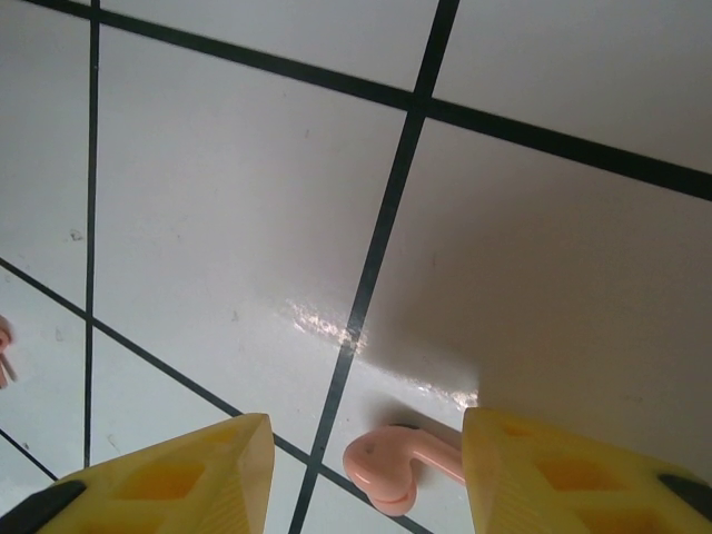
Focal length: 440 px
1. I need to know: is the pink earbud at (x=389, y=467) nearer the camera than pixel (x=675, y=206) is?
No.
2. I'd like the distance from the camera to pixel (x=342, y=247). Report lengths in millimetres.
Maybe 104 millimetres.
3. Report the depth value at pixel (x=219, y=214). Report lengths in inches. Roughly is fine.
Maybe 5 inches.
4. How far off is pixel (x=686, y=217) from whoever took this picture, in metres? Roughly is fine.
The camera is 0.07 metres from pixel (x=686, y=217).
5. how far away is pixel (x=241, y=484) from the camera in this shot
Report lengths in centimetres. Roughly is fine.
7 centimetres from the camera.
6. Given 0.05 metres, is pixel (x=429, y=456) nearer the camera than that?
No.
